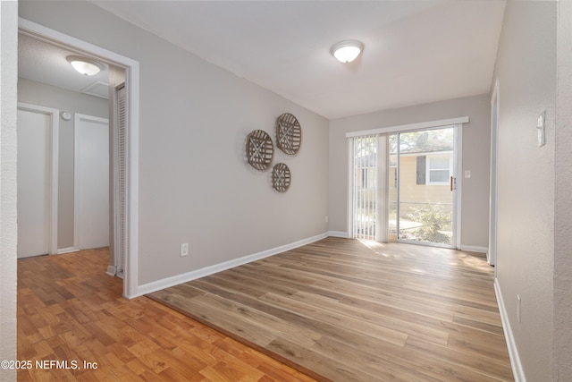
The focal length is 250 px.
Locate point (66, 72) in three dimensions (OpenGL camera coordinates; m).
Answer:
(-2.86, 1.54, -3.29)

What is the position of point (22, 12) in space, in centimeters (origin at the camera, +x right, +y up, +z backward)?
(-172, 116, -165)

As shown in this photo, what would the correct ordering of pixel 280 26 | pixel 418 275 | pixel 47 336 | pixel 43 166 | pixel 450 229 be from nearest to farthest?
pixel 47 336 → pixel 280 26 → pixel 418 275 → pixel 43 166 → pixel 450 229

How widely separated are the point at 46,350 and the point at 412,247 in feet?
14.5

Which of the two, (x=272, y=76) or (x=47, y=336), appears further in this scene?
(x=272, y=76)

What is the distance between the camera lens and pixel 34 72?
3250mm

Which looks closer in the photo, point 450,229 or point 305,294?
point 305,294

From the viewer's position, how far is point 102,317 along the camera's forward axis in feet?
6.28

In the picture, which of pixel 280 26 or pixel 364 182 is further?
pixel 364 182

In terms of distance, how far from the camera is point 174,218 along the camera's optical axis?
8.42ft

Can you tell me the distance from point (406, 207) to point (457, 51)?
3210mm

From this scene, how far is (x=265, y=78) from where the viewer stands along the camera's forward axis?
3.36 m

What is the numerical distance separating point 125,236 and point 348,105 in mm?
3797

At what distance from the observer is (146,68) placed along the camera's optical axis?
233cm

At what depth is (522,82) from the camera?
4.50ft

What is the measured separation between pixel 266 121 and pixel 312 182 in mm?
1556

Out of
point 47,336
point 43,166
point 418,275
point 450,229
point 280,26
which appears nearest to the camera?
point 47,336

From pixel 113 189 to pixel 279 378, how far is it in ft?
8.71

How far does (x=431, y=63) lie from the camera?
9.55 feet

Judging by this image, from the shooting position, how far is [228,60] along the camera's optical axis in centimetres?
289

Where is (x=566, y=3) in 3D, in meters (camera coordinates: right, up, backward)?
(0.86, 0.57, -0.77)

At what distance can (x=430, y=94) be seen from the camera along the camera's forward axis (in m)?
3.85

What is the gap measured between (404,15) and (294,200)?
281 centimetres
